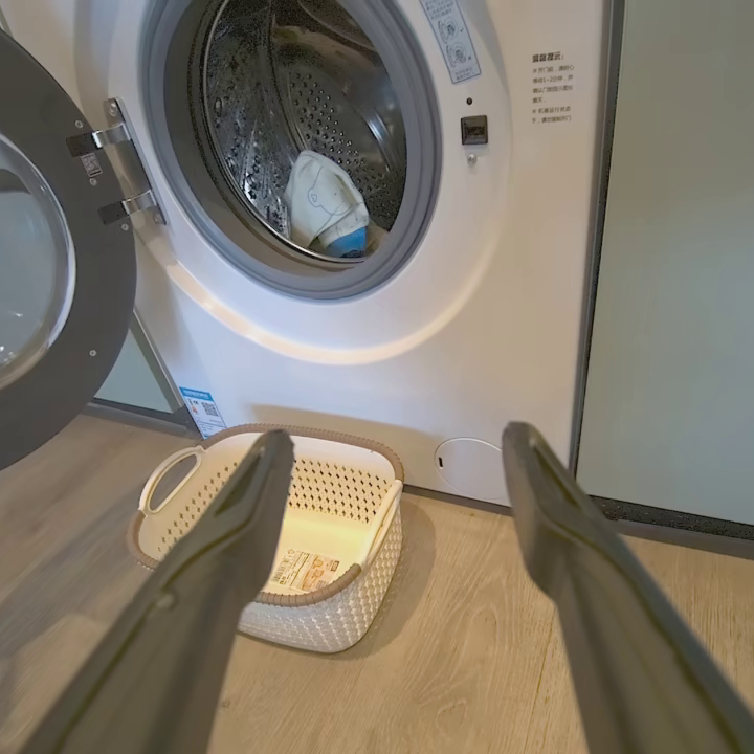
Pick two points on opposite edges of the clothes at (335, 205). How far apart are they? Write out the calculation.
Physical size: about 11.2 cm
Endpoints: (286, 199), (367, 209)
Size in the image = sqrt((367 - 286)^2 + (209 - 199)^2) = 82 px
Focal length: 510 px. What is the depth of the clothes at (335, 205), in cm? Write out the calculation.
Distance = focal length * physical size / size in the image = 510 * 11.2 / 82 = 69.7 cm
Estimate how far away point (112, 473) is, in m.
0.907
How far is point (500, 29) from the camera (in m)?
0.365
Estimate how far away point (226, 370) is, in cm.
74.1
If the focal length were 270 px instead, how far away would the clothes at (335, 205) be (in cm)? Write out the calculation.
Distance = focal length * physical size / size in the image = 270 * 11.2 / 82 = 36.9 cm
